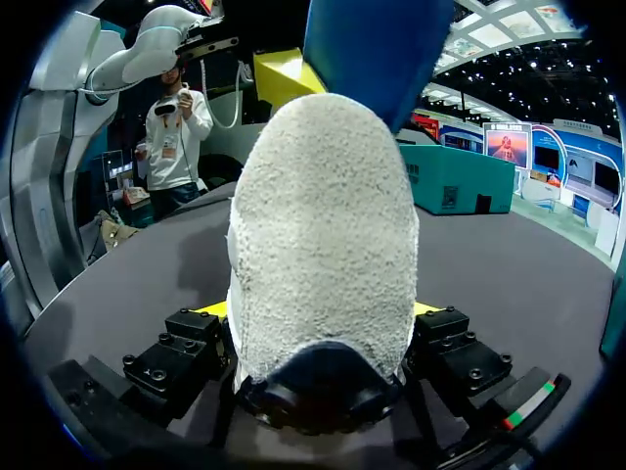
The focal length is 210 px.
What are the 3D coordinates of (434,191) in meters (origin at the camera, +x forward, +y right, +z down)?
(0.367, 0.236, -0.068)

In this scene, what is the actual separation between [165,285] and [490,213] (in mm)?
627

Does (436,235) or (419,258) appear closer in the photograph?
(419,258)

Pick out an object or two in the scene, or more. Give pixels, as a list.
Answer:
- insole (377, 45)

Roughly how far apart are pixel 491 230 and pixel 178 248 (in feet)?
1.74

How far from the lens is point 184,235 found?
30.6cm

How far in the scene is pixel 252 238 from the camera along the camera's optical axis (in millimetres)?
55

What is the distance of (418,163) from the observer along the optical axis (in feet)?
1.37

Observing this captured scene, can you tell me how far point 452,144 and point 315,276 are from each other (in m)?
6.81

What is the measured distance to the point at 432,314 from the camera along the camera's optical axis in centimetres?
7.5

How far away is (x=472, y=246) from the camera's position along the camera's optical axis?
0.23 meters

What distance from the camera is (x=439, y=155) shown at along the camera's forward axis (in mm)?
336

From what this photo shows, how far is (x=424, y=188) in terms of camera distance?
40.1cm

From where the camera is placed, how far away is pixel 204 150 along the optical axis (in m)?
2.31

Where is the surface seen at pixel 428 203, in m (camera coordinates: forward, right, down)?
(0.389, 0.234, -0.046)

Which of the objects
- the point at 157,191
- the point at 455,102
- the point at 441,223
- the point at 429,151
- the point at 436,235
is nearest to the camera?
the point at 436,235

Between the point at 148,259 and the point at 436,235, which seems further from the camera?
the point at 436,235

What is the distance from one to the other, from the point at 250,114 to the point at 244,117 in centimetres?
10.0
